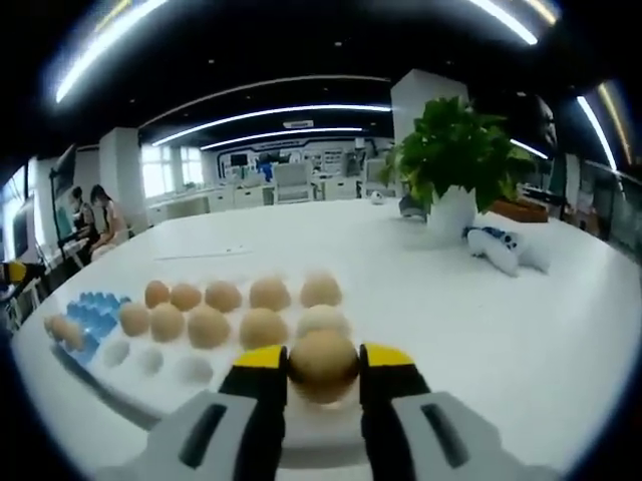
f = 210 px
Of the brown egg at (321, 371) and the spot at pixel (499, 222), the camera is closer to the brown egg at (321, 371).
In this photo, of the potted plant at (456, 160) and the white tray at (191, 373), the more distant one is the potted plant.
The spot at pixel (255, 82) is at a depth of 102.3 inches.
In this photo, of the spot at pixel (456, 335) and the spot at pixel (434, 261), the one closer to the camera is the spot at pixel (456, 335).
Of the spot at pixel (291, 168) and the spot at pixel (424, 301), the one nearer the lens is the spot at pixel (424, 301).
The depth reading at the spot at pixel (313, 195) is 99.1 inches.
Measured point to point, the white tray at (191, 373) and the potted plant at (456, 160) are 19.6 inches apart.
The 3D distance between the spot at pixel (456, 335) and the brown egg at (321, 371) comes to 6.3 inches.
